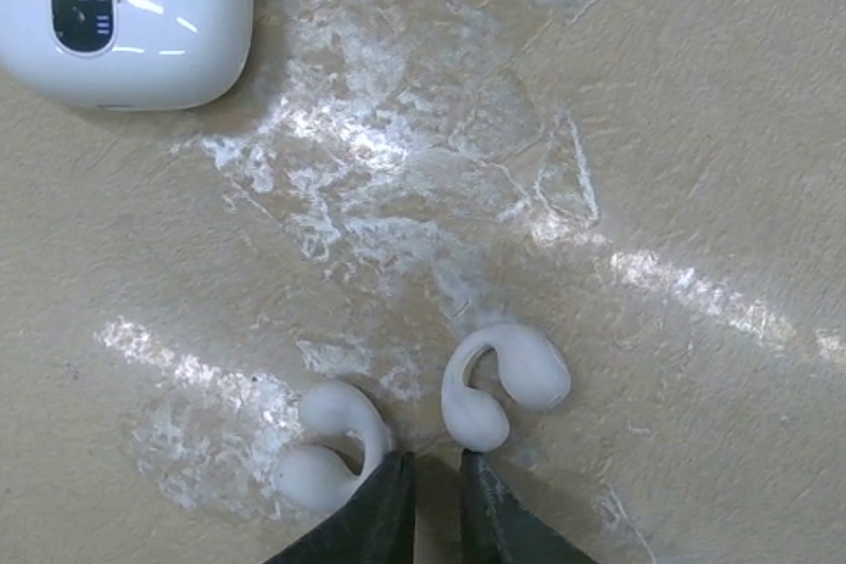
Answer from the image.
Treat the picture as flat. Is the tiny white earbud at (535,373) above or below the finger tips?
above
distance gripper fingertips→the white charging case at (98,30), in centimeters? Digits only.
10.7
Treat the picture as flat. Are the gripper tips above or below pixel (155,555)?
above
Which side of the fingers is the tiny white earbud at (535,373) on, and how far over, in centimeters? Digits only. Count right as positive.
+2.1
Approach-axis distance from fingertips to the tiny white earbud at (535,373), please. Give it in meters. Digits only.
0.011
